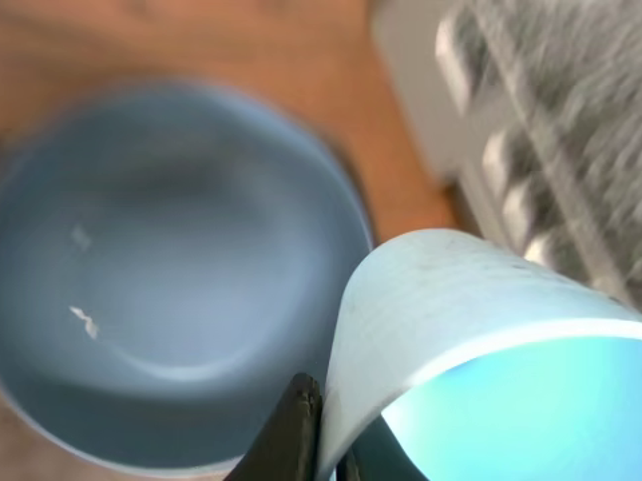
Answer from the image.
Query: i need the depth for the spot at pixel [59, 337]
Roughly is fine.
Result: 9 inches
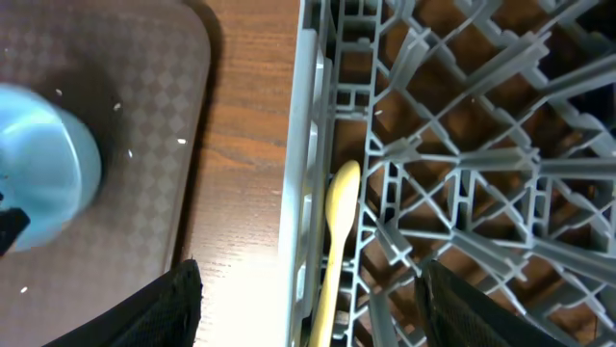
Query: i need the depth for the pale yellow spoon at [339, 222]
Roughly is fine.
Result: 8 inches
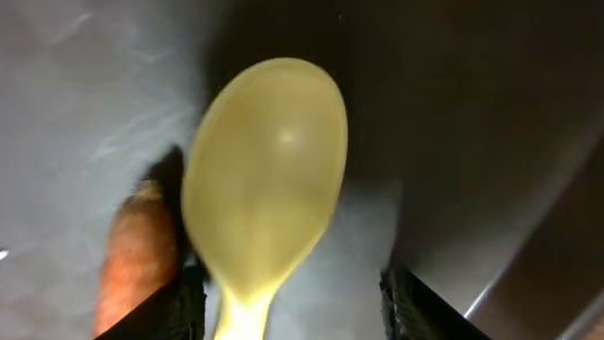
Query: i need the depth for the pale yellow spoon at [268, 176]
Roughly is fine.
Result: 3 inches
